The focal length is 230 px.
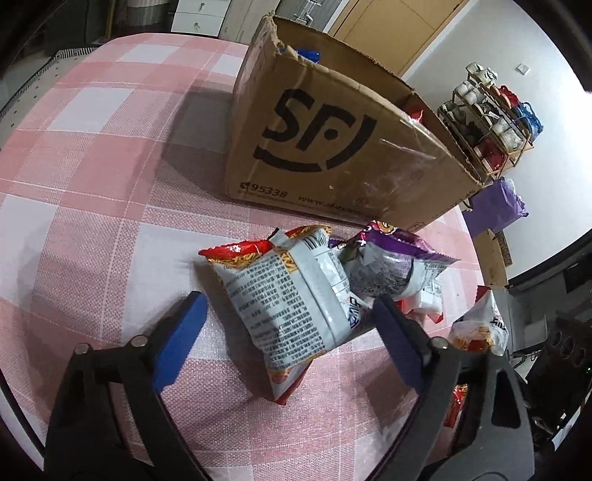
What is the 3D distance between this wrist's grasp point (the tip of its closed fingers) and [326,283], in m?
0.024

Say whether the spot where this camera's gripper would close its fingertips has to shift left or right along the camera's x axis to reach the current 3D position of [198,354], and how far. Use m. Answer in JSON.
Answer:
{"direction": "left", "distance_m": 0.068}

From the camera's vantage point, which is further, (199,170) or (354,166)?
(199,170)

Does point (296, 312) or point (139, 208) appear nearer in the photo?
point (296, 312)

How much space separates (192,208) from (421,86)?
3.622 m

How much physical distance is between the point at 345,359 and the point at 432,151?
0.645 ft

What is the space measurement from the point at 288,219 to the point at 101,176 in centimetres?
19.6

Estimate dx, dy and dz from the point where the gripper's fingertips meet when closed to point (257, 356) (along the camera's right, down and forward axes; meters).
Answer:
(-0.026, 0.061, 0.029)

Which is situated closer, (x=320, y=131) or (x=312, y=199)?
(x=320, y=131)

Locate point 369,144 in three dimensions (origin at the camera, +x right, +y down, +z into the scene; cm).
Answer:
(5.6, -6.4, 14.9)

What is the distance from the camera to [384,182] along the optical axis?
0.614 ft

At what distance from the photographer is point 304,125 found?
135mm

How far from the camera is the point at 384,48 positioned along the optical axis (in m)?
2.221

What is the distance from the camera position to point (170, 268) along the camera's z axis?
0.159 metres

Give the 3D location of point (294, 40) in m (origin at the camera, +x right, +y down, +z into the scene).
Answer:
(0.004, -0.256, 0.222)

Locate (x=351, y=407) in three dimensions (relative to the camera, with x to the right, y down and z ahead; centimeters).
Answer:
(5.8, 16.6, 16.6)

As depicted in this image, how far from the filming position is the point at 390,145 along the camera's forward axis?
14.8 centimetres

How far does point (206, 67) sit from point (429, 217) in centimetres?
41.3

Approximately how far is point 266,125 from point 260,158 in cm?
2.9

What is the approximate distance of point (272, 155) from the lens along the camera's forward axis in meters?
0.158

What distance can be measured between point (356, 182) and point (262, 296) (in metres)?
0.122

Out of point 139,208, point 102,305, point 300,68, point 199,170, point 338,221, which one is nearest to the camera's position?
point 300,68

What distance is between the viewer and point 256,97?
118 millimetres

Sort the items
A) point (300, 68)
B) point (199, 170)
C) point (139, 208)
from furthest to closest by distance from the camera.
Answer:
point (199, 170)
point (139, 208)
point (300, 68)

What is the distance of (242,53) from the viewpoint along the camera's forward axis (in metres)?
0.371

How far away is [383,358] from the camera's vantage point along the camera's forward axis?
20.5 cm

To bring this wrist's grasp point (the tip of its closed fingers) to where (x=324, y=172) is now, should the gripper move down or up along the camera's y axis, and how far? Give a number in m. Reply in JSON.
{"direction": "up", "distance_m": 0.084}
